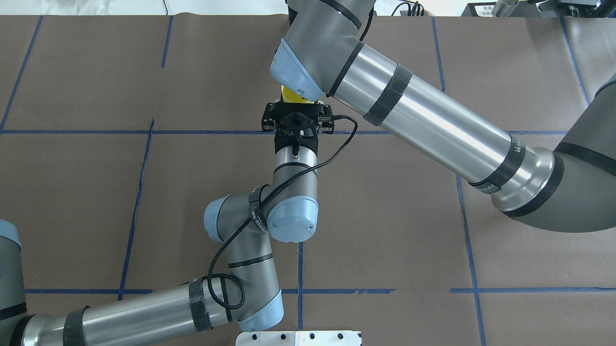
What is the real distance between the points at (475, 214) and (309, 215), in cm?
52.0
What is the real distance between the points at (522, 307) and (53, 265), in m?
1.062
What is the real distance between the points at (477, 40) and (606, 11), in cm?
50.6
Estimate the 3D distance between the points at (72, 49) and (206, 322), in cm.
92.9
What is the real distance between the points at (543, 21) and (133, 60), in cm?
123.8
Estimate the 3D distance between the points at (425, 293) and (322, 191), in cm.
33.2
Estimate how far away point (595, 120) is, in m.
0.404
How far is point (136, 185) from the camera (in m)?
0.843
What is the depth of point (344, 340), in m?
0.709
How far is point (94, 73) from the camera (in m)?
0.961
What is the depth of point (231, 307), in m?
0.515
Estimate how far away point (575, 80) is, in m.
0.971
